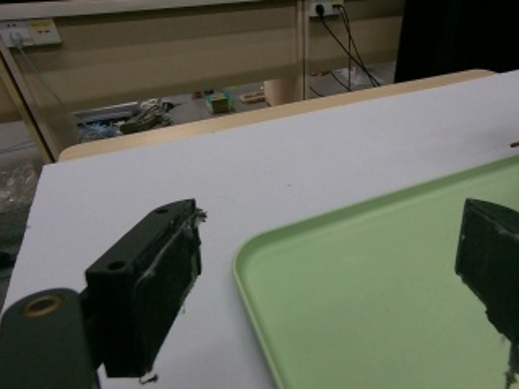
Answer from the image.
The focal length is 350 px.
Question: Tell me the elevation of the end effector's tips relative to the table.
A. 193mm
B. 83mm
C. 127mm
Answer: C

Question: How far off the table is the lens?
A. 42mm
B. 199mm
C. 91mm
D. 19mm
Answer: B

